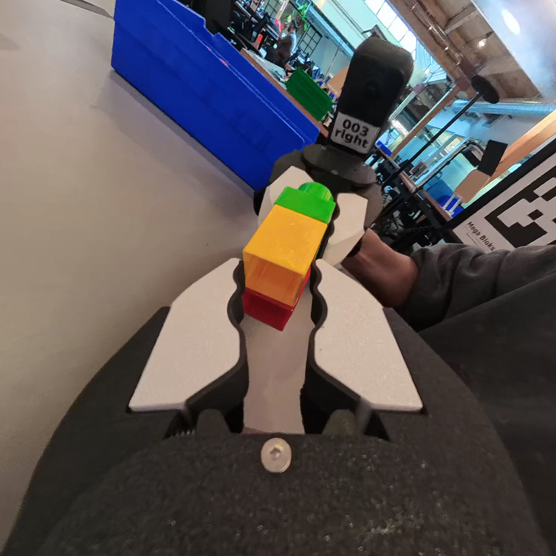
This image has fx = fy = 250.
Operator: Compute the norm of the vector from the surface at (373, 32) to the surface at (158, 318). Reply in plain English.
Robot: Straight line: 253.6 centimeters.
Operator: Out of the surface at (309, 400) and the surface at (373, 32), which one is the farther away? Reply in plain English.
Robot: The surface at (373, 32) is farther.
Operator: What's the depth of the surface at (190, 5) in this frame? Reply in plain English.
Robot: 279.7 centimeters.
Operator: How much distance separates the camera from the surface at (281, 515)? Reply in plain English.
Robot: Approximately 4.1 centimeters.
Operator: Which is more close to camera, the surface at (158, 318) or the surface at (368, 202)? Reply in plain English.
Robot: The closer one is the surface at (158, 318).
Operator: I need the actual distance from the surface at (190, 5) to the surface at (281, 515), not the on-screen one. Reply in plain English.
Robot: approx 420.0 centimeters
